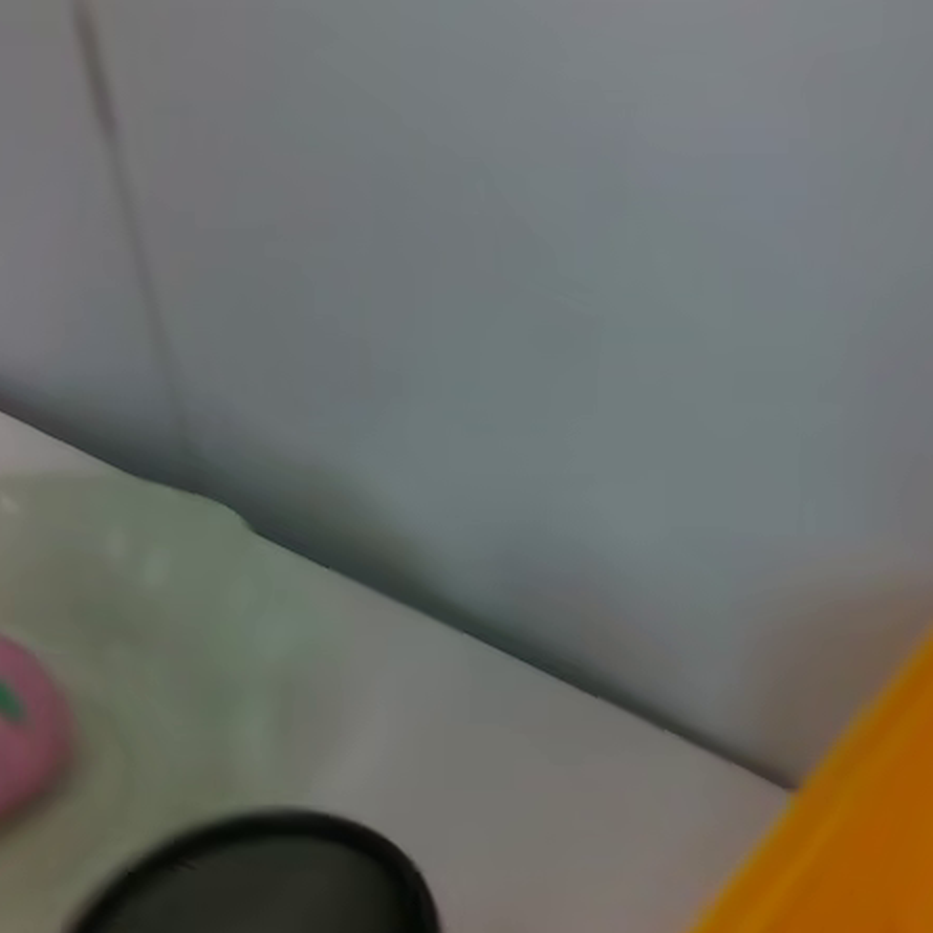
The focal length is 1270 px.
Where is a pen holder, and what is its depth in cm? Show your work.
Position in the image: (252, 913)
Opposite edges: (89, 907), (435, 907)
Size in pixels = 435 - 89 = 346 px
True size ~ 7.5 cm
Depth = focal length * true size / size in pixels = 1270 * 7.5 / 346 = 27.5 cm
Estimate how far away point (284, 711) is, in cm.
42.8
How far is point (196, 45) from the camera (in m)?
0.414
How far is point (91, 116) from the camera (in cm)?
46.2
